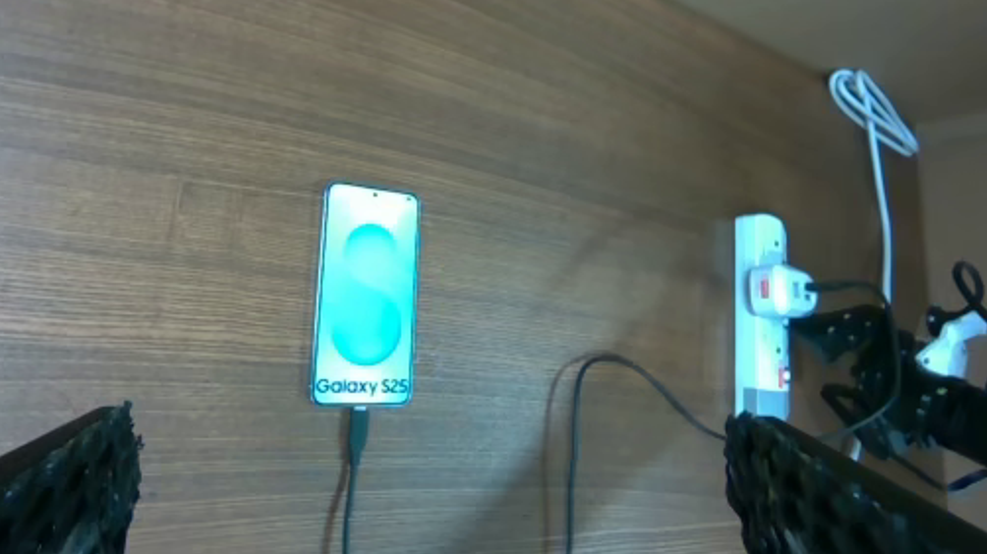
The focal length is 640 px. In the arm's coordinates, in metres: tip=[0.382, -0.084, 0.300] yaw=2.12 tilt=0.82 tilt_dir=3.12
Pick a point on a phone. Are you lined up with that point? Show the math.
Phone: at (368, 258)
Where the gripper would land, going straight down: (163, 368)
Offset right in the picture ≈ 0.123 m
Offset up in the picture ≈ 0.074 m
Picture right, in the arm's axes = (cos(yaw), sin(yaw)) = (cos(2.12), sin(2.12)) = (-0.522, 0.853)
Picture up, in the arm's axes = (-sin(yaw), cos(yaw)) = (-0.853, -0.522)
Move = offset right * picture right + offset up * picture up = 0.123 * (-0.522, 0.853) + 0.074 * (-0.853, -0.522) = (-0.127, 0.066) m
Target = tip + move = (0.382, -0.084) + (-0.127, 0.066) = (0.255, -0.018) m
Length of the move = sqrt((-0.127)^2 + 0.066^2) = 0.143 m
Lined up (within 0.02 m)? 0.143 >= 0.02, so no
